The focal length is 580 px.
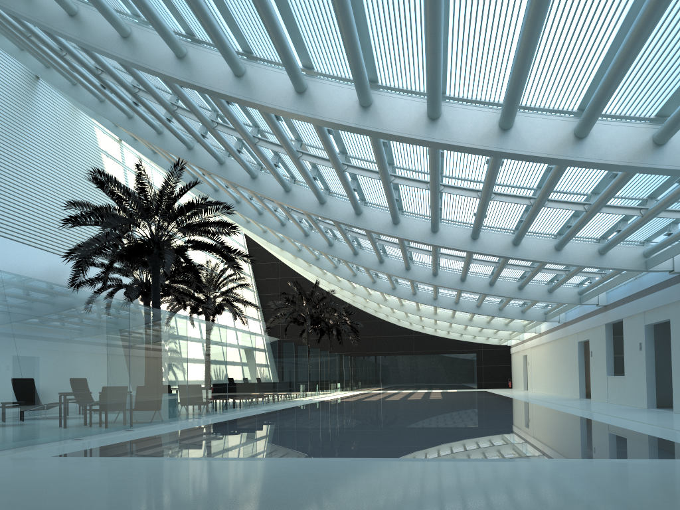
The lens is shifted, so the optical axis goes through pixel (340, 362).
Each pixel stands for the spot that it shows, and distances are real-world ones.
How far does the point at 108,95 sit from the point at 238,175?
3.58 meters

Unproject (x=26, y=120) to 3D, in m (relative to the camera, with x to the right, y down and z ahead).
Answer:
(-11.50, -8.90, 21.27)

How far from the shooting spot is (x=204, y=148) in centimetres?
1381

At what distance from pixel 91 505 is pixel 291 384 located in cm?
2083

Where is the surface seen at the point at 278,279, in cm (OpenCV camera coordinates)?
(-494, -666, 4652)

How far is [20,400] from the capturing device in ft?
29.0

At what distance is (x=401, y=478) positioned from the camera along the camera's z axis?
5.49 m

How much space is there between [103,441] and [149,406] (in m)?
3.10

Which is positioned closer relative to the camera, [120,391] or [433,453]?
[433,453]

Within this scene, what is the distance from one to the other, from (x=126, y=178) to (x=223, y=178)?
628 inches

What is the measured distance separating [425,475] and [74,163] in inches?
928

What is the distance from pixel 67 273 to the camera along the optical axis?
21395mm

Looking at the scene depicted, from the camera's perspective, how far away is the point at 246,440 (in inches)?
381

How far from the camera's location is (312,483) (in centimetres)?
533

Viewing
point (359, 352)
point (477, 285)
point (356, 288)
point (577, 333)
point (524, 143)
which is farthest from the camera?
point (359, 352)

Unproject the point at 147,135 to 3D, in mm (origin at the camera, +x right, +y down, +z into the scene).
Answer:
(-5038, -5964, 15171)

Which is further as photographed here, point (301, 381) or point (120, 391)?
point (301, 381)

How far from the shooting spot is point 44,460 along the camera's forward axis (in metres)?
7.27

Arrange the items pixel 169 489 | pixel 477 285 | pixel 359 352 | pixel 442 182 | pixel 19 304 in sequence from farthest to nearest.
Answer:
pixel 359 352 → pixel 477 285 → pixel 442 182 → pixel 19 304 → pixel 169 489

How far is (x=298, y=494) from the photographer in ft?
15.8

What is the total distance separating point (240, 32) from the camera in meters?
7.81

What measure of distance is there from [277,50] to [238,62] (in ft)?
3.73

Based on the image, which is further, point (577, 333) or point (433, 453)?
point (577, 333)
